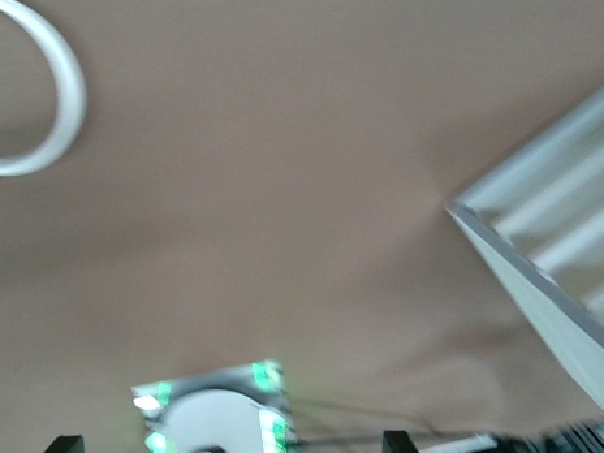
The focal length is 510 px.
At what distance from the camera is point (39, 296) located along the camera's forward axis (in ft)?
1.798

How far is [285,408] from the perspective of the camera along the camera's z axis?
2.272ft

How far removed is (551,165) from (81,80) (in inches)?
19.08

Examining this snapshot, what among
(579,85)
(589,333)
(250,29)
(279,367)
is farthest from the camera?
(279,367)

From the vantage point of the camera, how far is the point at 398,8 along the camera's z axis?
1.598 feet

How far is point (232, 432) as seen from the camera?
24.57 inches

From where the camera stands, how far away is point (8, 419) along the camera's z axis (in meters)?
0.618

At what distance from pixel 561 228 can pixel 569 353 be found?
139mm

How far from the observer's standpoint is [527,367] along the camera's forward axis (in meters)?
0.739

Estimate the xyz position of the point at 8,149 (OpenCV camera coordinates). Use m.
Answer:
(-0.285, -0.075, 0.474)

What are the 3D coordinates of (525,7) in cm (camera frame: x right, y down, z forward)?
(21.4, -21.0, 50.9)

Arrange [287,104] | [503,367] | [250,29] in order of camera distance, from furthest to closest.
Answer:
[503,367] > [287,104] > [250,29]

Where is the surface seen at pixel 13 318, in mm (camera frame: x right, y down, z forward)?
(-333, 106, 554)

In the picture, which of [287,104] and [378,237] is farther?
[378,237]

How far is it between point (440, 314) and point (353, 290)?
12.9 cm

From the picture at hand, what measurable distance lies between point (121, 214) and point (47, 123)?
0.114 meters

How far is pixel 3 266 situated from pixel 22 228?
5.4 centimetres

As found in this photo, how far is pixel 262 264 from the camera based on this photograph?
58.4 cm

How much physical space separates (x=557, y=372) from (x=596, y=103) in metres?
0.403

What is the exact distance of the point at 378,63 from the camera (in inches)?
19.93

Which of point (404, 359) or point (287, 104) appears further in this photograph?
point (404, 359)

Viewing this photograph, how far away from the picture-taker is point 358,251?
1.966ft

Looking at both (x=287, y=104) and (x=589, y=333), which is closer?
(x=589, y=333)
